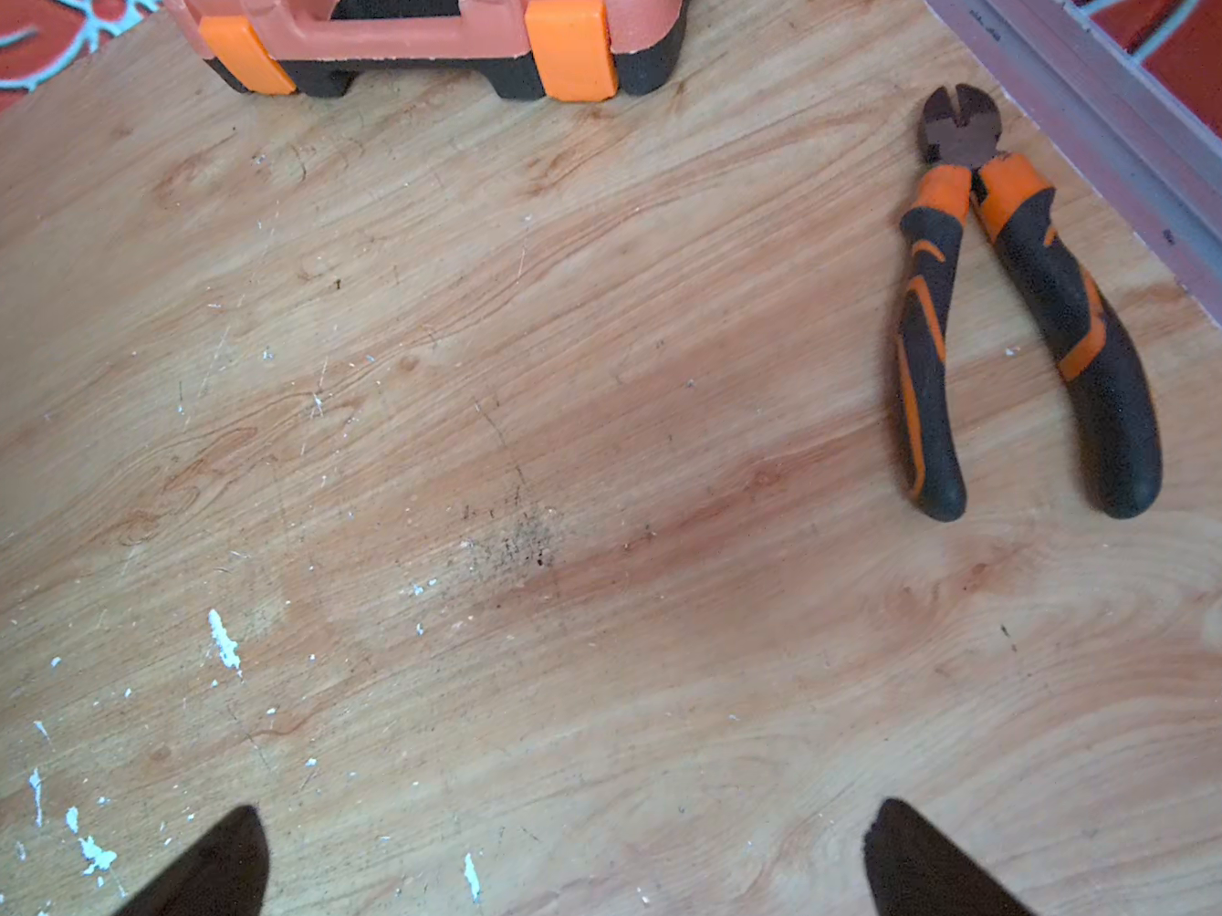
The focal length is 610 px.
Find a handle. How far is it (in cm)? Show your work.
Location: (1085, 334)
Edge pixels: (1005, 154), (1149, 506)
Apparent span = √((1149 − 1005)² + (506 − 154)²) = 380 px
Actual span ≈ 12.1 cm
Depth = focal length × actual span ÷ apparent span = 610 × 12.1 ÷ 380 = 19.4 cm
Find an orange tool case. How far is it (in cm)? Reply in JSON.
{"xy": [568, 26], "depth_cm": 25.5}
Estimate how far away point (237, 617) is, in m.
0.265
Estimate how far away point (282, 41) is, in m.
0.308
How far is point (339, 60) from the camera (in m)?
0.312
